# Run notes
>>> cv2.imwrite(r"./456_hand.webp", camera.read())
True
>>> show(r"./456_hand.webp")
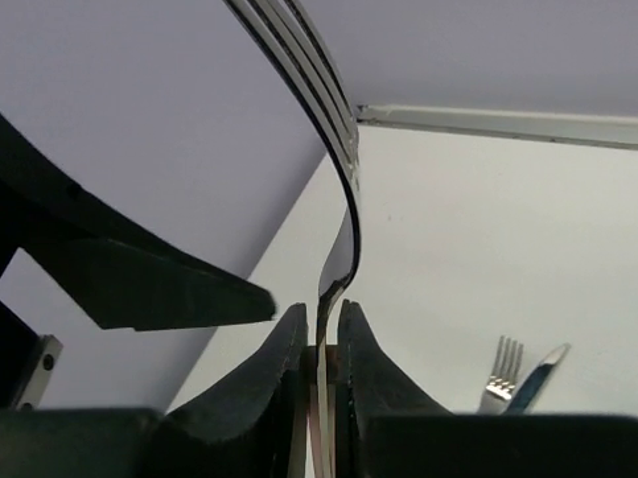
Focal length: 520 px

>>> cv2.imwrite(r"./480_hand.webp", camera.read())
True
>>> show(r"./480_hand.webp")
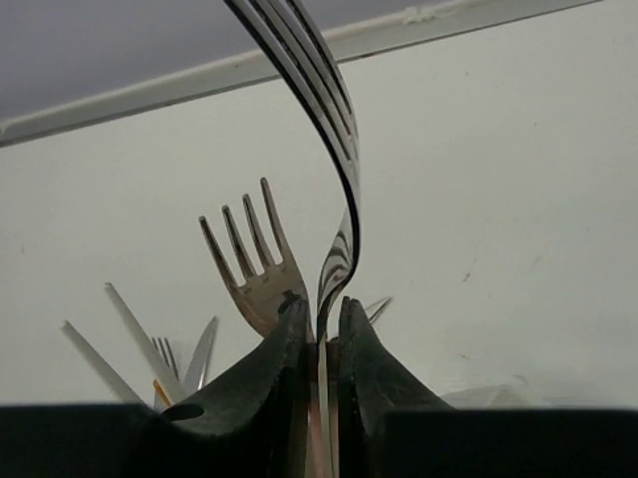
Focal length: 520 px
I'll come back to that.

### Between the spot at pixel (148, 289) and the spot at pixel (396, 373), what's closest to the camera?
spot at pixel (396, 373)

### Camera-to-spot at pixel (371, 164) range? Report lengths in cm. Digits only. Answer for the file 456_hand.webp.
72.9

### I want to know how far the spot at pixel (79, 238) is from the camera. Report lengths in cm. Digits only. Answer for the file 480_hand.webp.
51.9

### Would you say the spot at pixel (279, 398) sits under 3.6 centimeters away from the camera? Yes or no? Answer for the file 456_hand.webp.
no

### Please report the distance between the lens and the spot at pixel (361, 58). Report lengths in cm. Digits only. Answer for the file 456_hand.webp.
72.8

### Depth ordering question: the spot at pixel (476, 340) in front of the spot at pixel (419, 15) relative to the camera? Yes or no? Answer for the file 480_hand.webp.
yes

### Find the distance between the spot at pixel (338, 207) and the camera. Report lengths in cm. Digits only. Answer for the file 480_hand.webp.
39.2

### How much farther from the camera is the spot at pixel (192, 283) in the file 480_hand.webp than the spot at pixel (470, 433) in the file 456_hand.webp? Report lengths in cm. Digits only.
40.2

